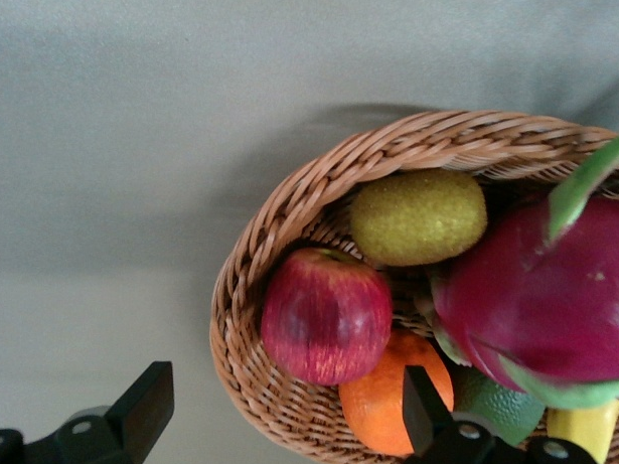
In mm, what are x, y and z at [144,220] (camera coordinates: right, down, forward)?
(-104, -7, 247)

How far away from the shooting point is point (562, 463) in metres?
0.09

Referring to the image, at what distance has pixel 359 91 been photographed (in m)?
0.22

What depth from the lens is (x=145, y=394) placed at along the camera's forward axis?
124mm

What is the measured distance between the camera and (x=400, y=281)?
10.36 inches

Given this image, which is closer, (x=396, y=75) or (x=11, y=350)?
(x=396, y=75)

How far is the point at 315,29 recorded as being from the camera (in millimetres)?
203

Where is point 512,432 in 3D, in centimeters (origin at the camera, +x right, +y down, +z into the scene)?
(12.6, 12.4, 23.5)

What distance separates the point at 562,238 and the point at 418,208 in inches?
2.42

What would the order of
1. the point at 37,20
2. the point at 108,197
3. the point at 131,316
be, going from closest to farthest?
the point at 37,20 < the point at 108,197 < the point at 131,316

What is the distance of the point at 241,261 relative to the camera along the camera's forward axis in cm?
18.6

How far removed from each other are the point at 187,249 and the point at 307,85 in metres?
0.13

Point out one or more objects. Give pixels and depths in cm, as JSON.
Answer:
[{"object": "red apple", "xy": [326, 315], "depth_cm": 18.3}, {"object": "kiwi", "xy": [419, 216], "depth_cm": 17.8}, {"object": "orange fruit", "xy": [391, 403], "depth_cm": 21.9}]

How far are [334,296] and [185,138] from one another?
4.94 inches

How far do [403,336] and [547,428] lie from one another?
13.8cm

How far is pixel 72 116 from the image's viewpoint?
219 mm

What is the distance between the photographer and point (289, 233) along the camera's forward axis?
7.42 inches

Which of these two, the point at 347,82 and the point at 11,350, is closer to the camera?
the point at 347,82
